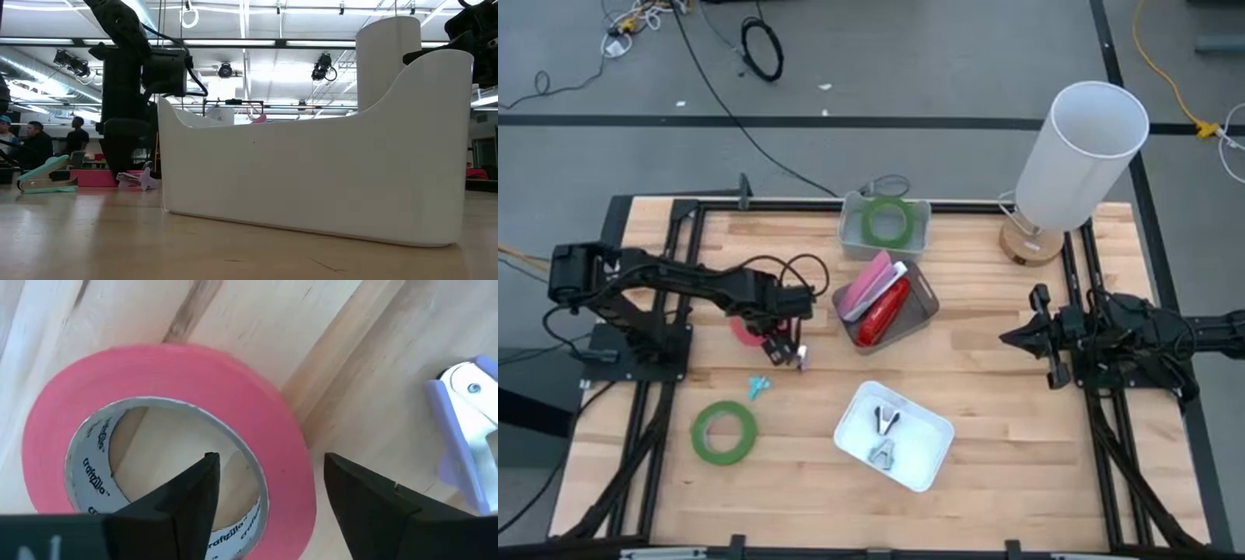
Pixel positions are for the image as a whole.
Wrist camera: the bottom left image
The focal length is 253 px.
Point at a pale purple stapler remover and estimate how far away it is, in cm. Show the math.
Position in the image: (467, 420)
Endpoints: (462, 362), (462, 489)
Span in the image = 489 - 362 = 127 px
Actual span ≈ 4.8 cm
Distance from the camera = focal length · actual span / span in the image = 253 · 4.8 / 127 = 9.6 cm
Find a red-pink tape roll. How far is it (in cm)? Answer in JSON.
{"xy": [162, 381], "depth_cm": 8.4}
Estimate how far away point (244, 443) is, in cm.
8.8
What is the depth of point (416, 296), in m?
0.093
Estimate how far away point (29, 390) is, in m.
0.116
